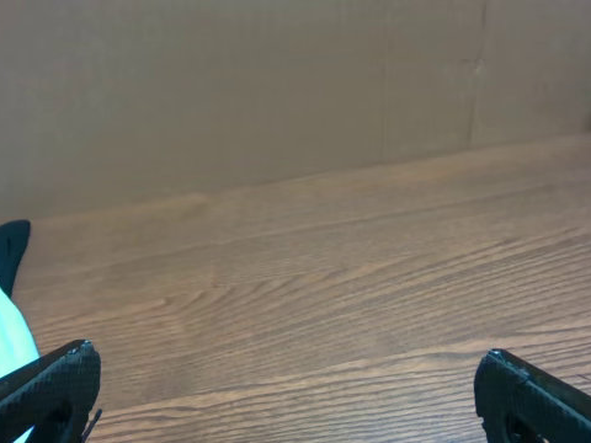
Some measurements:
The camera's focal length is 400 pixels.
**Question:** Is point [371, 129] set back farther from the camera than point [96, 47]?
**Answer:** yes

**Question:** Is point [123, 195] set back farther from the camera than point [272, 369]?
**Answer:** yes

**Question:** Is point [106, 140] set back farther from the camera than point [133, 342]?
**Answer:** yes

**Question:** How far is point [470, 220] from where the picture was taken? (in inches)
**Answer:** approx. 18.3 in

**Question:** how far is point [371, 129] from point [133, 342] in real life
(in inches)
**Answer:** approx. 17.4 in

